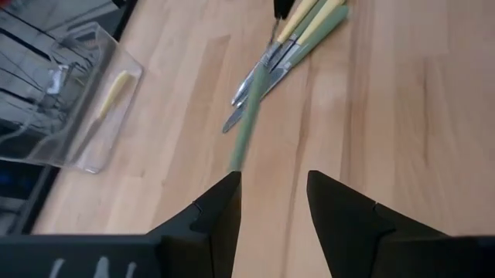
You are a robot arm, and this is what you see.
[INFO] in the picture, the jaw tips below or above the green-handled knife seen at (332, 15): Below.
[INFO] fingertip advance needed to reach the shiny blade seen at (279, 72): 241 mm.
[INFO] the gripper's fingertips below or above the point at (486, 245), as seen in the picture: Above.
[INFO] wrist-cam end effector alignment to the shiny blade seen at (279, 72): Right 28 mm, then up 27 mm.
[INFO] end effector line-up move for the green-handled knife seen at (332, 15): Right 95 mm, then up 98 mm.
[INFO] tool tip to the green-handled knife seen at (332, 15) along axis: 257 mm.
